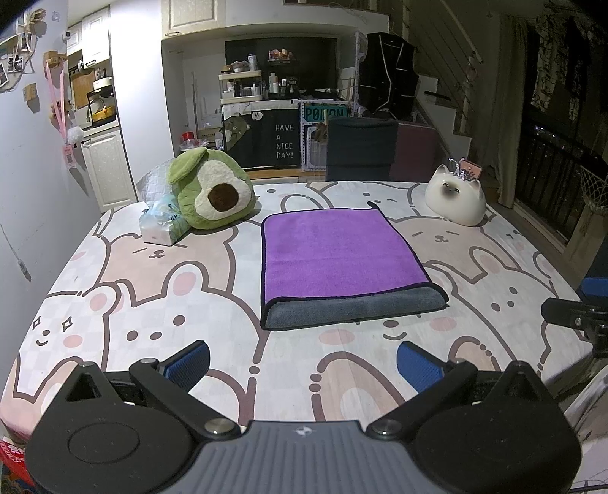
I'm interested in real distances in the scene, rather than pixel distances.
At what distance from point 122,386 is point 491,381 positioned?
0.439ft

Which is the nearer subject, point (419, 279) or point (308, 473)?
point (308, 473)

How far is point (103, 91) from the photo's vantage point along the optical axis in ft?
5.118

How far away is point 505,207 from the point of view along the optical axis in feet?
8.006

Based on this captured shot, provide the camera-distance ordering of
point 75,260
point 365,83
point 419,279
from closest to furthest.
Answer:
point 419,279 → point 75,260 → point 365,83

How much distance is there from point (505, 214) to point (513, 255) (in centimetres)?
241.9

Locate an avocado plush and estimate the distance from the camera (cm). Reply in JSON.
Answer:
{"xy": [213, 189], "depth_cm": 55.9}

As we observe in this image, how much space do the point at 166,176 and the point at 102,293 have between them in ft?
0.921

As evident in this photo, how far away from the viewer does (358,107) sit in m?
1.849

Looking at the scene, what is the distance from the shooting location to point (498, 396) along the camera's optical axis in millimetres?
64

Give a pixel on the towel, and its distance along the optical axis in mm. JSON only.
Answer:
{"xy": [338, 250], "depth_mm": 533}

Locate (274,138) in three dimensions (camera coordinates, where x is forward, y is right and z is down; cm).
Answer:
(206.4, -23.0, -111.4)

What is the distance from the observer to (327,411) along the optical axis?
11.95 inches

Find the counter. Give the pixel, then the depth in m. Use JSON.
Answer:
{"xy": [151, 304], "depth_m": 0.430}

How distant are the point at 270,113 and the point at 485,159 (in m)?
2.467

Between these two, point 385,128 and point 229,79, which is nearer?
point 385,128

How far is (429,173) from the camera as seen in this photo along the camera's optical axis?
208.1cm

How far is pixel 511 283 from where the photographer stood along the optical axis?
0.466 metres

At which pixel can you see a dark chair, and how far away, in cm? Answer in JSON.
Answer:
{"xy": [361, 148], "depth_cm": 131.1}

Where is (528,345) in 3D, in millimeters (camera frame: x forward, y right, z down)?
(353, 375, 113)

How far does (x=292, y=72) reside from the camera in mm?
1821
